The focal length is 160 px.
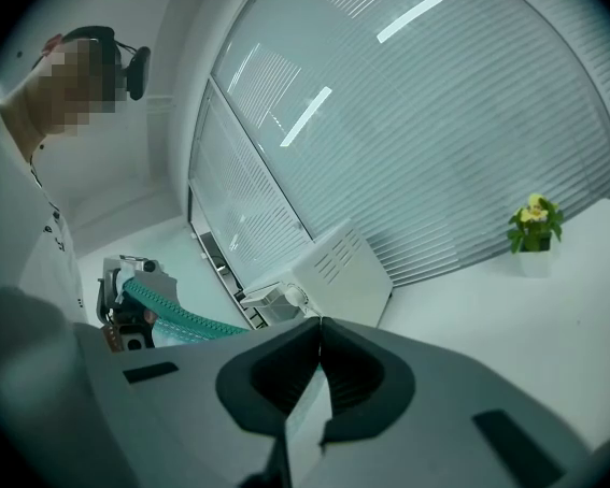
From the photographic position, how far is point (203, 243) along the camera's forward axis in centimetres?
210.3

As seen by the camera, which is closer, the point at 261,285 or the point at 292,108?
the point at 261,285

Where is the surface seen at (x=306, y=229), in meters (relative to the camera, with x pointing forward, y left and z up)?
(0.660, -0.004, 0.059)

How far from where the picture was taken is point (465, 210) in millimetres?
296

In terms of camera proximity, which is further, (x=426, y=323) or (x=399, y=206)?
(x=399, y=206)

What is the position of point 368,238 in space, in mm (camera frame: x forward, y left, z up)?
(503, -206, 19)

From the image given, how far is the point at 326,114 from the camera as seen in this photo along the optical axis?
1.418ft

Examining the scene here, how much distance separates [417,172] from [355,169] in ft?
0.594

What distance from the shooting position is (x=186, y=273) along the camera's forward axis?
6.179 ft

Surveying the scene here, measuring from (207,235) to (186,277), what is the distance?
64.3 cm

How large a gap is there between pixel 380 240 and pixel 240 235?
3.006 ft

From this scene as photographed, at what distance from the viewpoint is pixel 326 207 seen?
0.568 m

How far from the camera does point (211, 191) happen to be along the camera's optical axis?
3.910ft

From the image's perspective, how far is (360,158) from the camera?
42.7 cm

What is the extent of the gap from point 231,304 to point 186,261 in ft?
2.724

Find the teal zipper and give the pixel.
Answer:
[183,311]

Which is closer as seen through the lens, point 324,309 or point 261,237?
point 324,309

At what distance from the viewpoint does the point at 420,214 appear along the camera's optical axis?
1.240ft
